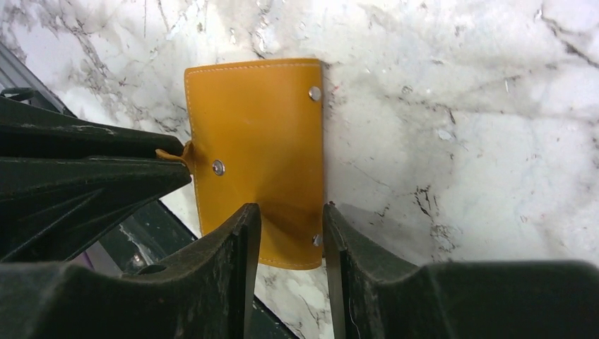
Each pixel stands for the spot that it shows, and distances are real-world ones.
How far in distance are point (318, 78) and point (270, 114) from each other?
0.03 metres

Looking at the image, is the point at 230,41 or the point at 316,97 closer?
the point at 316,97

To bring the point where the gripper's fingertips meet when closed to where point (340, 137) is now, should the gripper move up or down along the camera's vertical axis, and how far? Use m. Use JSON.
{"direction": "up", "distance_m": 0.035}

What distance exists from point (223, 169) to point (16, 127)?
0.08 meters

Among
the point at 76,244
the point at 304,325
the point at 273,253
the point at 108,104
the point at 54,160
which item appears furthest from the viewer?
the point at 108,104

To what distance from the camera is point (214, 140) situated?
0.537 ft

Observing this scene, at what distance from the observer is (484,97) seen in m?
0.11

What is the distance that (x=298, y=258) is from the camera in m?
0.16

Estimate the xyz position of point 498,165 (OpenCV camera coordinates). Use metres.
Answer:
(0.072, -0.002, 0.110)

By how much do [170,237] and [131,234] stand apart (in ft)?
0.23

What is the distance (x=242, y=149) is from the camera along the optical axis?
157mm

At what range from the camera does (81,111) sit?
0.33m

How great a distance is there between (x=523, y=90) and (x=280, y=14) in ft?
0.37

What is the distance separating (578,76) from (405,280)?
9.9cm

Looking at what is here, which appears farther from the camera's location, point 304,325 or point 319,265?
point 304,325

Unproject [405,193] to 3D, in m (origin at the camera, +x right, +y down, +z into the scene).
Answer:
(0.045, 0.010, 0.133)

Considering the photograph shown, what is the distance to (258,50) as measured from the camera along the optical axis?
165 millimetres

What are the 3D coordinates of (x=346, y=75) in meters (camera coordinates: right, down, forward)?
(0.020, -0.043, 0.138)

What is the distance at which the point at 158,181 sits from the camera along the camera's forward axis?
142mm

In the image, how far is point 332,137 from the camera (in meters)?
0.15

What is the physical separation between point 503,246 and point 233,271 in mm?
99

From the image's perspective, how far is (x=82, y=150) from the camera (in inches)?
5.19

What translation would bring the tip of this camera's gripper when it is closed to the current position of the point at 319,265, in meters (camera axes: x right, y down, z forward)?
(0.015, 0.033, 0.017)

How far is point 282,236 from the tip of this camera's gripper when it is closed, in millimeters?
20

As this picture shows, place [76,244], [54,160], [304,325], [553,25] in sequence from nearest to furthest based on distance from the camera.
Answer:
[553,25]
[54,160]
[76,244]
[304,325]

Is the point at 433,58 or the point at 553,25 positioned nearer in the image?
the point at 553,25

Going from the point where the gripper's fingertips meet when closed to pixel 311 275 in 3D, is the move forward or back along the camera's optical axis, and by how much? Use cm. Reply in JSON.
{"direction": "forward", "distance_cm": 2.6}
